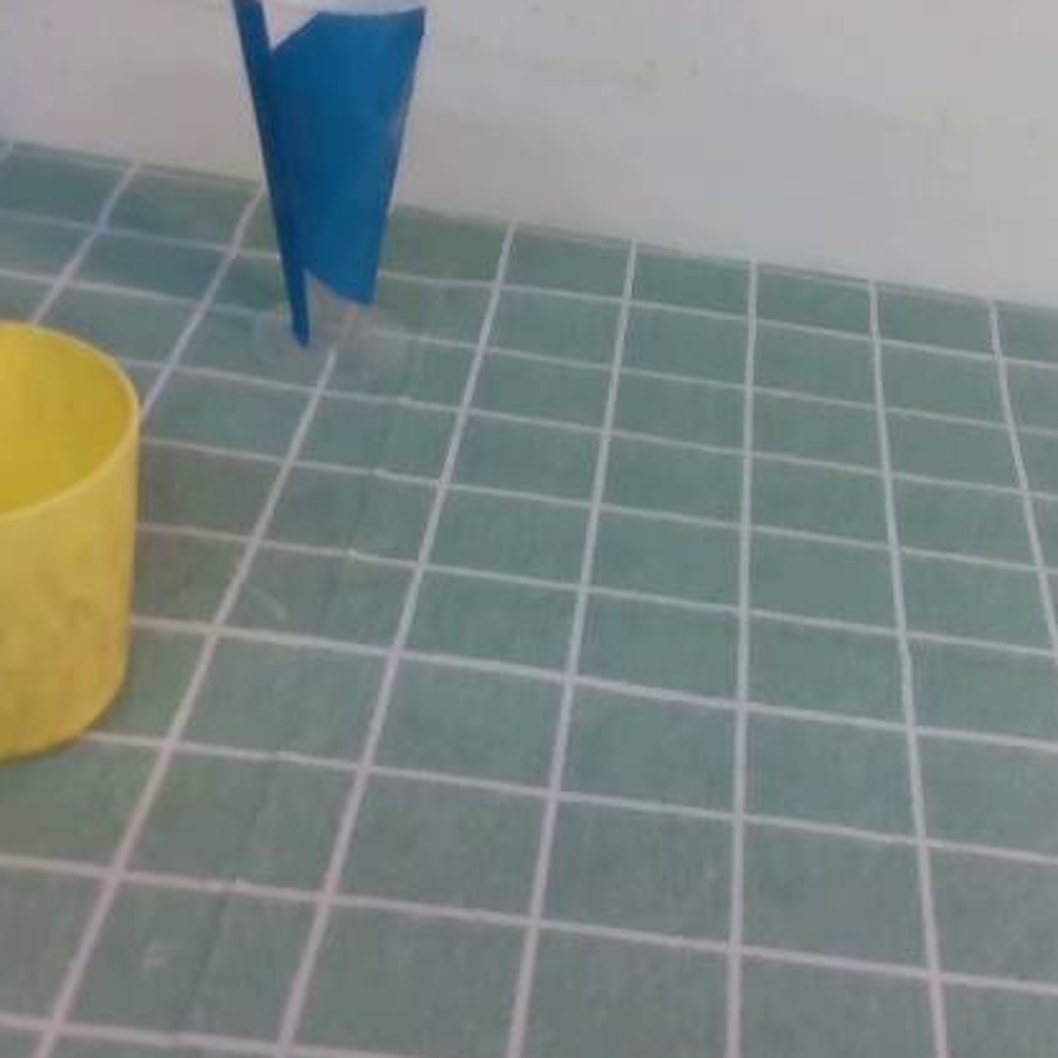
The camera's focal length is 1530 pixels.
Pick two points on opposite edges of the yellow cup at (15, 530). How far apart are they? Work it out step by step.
True size ≈ 10.7 cm
Edge pixels: (15, 323), (15, 757)
Size in the image = 757 - 323 = 434 px
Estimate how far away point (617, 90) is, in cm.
61.1
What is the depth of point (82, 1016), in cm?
34.0
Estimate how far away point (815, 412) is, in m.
0.572
